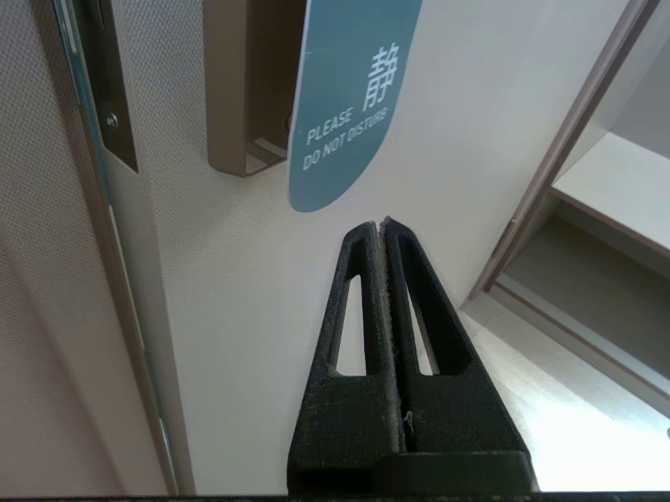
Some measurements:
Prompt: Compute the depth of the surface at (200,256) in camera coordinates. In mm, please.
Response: About 285 millimeters.

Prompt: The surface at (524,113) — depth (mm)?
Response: About 668 millimeters.

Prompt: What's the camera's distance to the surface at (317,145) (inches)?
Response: About 8.0 inches.

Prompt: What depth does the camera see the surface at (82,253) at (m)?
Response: About 0.252 meters.

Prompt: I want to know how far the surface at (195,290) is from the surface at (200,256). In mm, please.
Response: About 28 millimeters.

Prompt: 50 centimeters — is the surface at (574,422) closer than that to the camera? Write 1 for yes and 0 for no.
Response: 0

